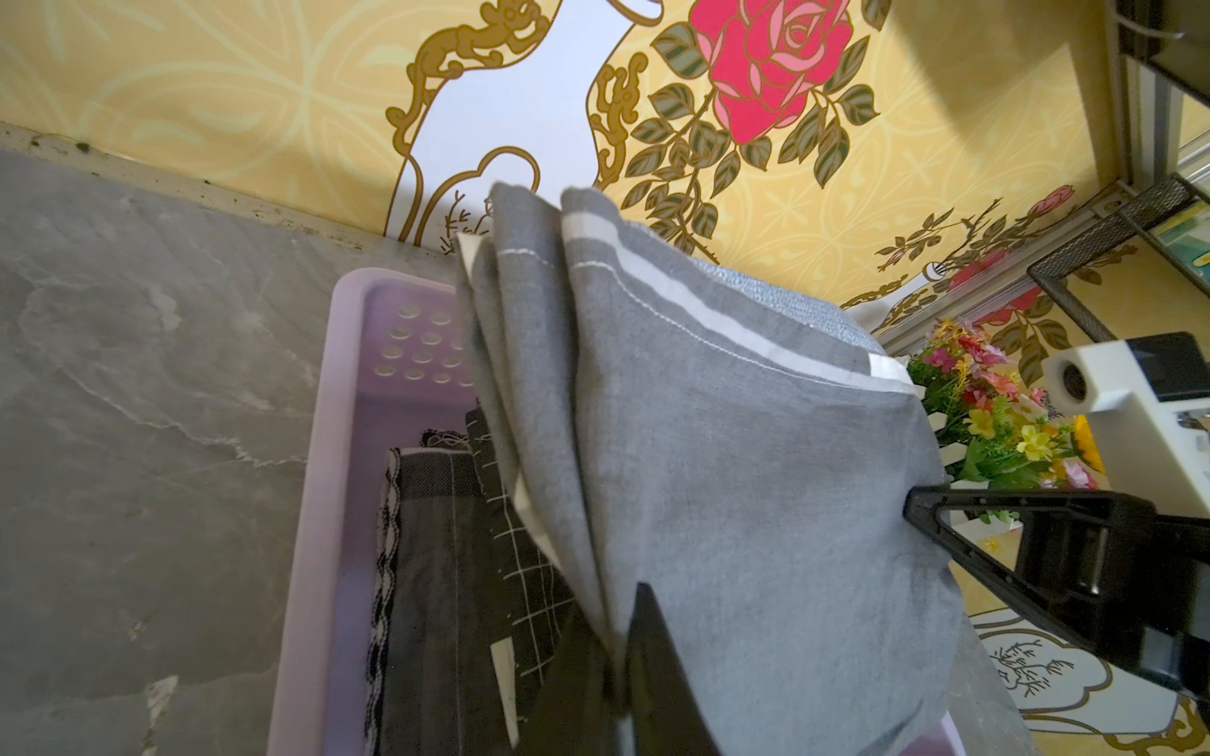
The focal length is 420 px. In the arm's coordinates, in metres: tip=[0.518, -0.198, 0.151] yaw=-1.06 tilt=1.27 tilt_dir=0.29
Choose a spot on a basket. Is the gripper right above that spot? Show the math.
Basket: pixel (314, 491)
Going straight down, the gripper lands at: (432, 677)
Offset right in the image ≈ -0.065 m
Offset up in the image ≈ 0.033 m
Image right, in the arm's axes = (cos(yaw), sin(yaw)) = (cos(-1.06), sin(-1.06)) = (0.489, -0.872)
Image up, in the arm's axes = (-sin(yaw), cos(yaw)) = (0.872, 0.489)
Move = offset right * image right + offset up * image up = -0.065 * (0.489, -0.872) + 0.033 * (0.872, 0.489) = (-0.003, 0.073) m
Target = tip + move = (0.518, -0.198) + (-0.003, 0.073) = (0.515, -0.125) m
Distance to move = sqrt((-0.003)^2 + 0.073^2) = 0.073 m
Lined up (within 0.02 m)? 0.073 >= 0.02, so no
